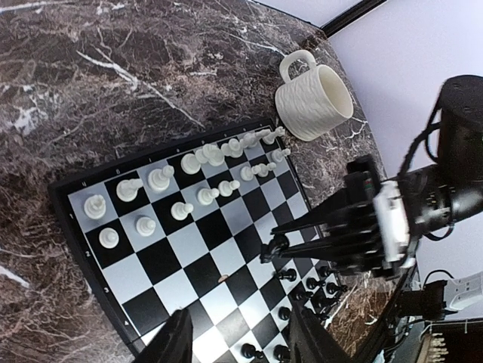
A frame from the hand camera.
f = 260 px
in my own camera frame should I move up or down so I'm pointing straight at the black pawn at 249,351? down
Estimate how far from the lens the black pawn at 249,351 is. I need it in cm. 22.6
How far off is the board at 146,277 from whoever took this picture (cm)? 19.6
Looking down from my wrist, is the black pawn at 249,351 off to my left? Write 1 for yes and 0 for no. 0
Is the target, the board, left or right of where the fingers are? left
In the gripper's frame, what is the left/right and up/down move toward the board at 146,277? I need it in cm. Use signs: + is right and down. [-7.6, 6.5]
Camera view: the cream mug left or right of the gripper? right
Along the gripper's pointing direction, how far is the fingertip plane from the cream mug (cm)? 28.5
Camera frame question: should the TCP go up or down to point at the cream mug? up
